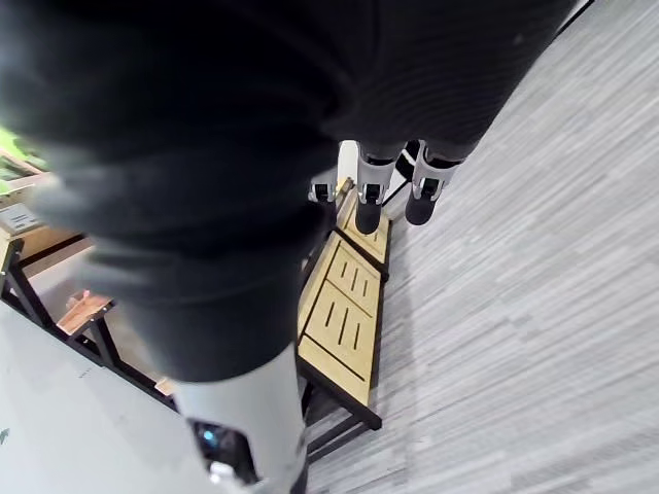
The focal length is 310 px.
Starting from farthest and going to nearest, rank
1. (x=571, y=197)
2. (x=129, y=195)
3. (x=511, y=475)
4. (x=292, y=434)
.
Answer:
(x=571, y=197), (x=511, y=475), (x=292, y=434), (x=129, y=195)

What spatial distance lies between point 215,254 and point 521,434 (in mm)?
898

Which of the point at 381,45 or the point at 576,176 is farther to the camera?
the point at 576,176

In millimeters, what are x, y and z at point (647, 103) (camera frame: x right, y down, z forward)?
(1116, -534, 1031)

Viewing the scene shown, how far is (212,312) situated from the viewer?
2.66 inches

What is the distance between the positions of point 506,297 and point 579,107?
39.39 inches

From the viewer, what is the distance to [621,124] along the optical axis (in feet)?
3.538

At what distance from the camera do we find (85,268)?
2.47 inches

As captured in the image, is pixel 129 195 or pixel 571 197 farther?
pixel 571 197

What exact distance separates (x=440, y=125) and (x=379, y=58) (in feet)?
0.089

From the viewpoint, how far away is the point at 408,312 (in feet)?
4.645

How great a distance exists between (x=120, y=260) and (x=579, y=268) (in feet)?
3.619

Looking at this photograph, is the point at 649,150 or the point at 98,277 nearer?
the point at 98,277

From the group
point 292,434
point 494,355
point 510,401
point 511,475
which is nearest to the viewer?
point 292,434

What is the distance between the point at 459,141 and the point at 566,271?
1.046 m

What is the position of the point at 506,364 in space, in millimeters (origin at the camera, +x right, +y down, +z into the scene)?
(508, 291, 854)

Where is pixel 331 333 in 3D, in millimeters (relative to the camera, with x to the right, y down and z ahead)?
(42, 322, 1338)

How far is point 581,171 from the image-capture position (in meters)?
1.095

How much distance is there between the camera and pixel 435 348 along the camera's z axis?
1124 millimetres

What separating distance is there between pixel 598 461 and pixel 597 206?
2.425 ft

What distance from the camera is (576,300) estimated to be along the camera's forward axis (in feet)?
2.662

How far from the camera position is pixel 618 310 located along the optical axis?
27.92 inches

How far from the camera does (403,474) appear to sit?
2.932ft
